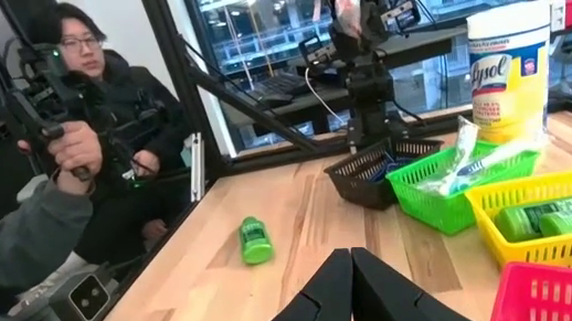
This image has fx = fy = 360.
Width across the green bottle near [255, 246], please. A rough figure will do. 0.04 m.
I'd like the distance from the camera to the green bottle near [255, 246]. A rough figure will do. 0.46 m.
